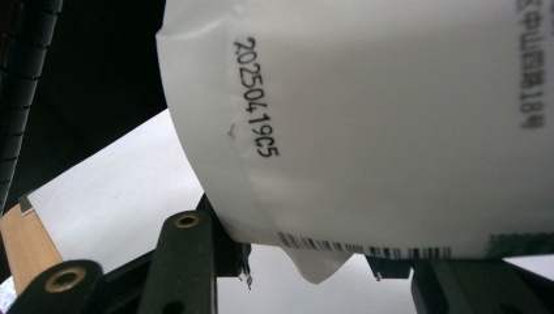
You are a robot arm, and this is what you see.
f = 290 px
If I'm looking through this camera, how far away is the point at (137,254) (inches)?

9.0

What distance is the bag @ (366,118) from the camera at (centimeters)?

5.3

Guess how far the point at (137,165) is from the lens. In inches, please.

13.0

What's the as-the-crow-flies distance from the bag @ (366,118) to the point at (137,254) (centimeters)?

23.3

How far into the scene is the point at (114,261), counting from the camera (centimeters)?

22.9

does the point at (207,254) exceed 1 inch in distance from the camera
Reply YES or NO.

YES.

